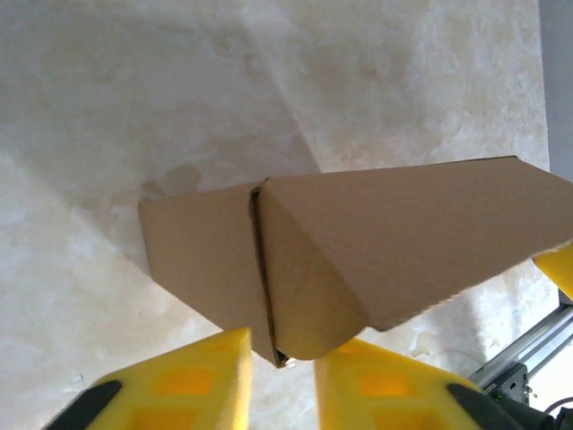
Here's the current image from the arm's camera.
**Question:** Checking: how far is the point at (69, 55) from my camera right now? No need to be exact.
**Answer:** 20 centimetres

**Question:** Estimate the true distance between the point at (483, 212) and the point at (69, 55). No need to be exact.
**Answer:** 23 centimetres

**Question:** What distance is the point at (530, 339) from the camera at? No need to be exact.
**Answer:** 52 centimetres

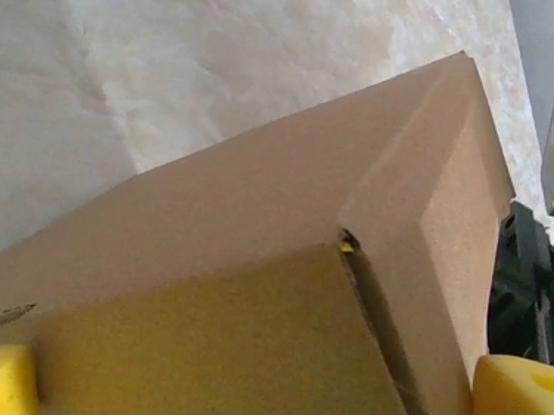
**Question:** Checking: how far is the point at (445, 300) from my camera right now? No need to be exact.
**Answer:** 9 centimetres

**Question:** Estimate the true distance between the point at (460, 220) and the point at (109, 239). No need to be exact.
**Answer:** 8 centimetres

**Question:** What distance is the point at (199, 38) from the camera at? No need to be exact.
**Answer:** 30 centimetres

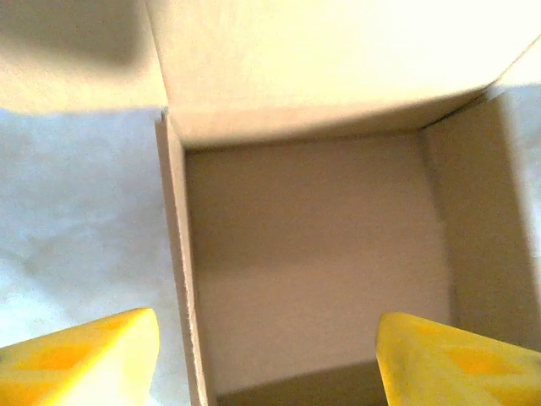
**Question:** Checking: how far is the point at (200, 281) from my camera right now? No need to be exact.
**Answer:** 17 centimetres

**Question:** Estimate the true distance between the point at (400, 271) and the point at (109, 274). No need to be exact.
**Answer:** 16 centimetres

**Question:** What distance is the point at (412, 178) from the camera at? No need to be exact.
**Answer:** 19 centimetres

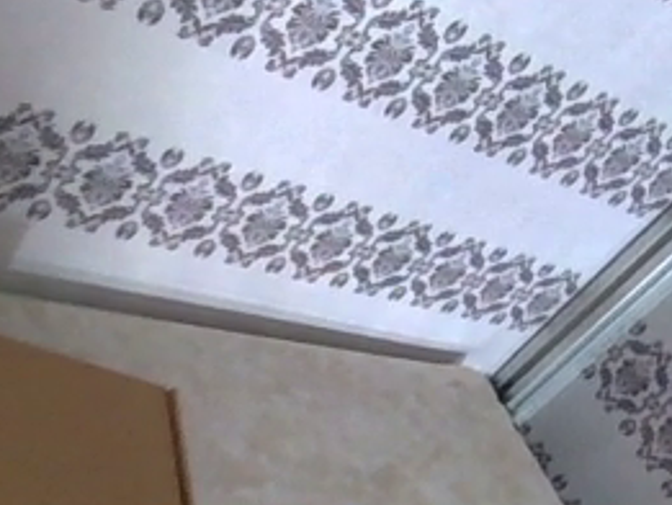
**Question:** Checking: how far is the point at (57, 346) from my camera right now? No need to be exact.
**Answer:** 56 centimetres

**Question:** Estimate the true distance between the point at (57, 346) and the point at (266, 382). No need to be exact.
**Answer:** 15 centimetres

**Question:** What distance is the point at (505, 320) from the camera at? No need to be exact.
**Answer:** 85 centimetres

